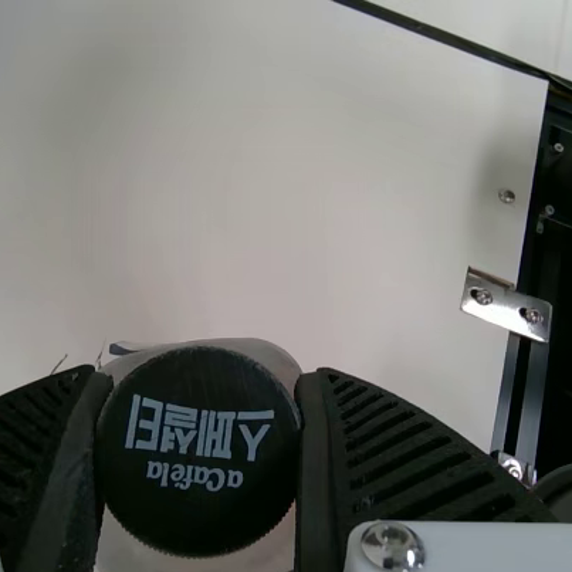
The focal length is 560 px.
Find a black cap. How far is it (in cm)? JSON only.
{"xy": [196, 447], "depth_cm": 10.4}
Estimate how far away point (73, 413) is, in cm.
10.5
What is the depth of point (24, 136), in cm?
38.8
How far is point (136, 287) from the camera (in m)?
0.363
